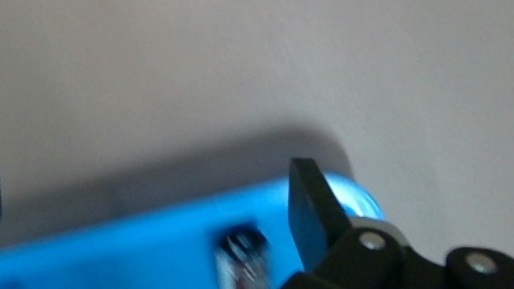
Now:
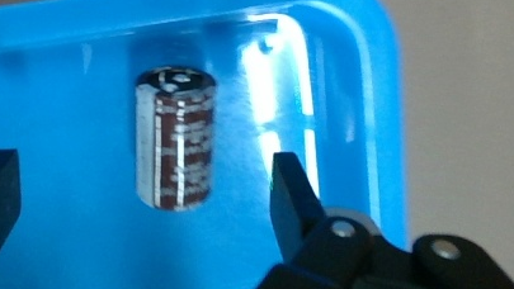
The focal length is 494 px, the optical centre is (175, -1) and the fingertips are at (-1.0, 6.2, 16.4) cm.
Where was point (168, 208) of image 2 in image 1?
out of view
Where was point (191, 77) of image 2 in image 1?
[250, 240]
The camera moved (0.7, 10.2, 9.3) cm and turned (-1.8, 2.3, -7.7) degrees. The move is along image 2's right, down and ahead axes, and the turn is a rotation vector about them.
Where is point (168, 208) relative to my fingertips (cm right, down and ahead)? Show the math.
Same point in image 1: out of view, so can't triangulate
Estimated depth ≈ 18.2 cm
Right of the camera = (x − centre x) × depth ÷ focal length = (168 − 175) × 18.2 ÷ 494 = -0.3 cm
Down from the camera = (y − centre y) × depth ÷ focal length = (208 − (-1)) × 18.2 ÷ 494 = 7.7 cm
From the fingertips = (right, down, depth) − fingertips = (-0.3, 7.7, 18.2) − (-1.0, 6.2, 16.4) = (0.7, 1.5, 1.8) cm
If I closed now, would that point be between the fingertips? no
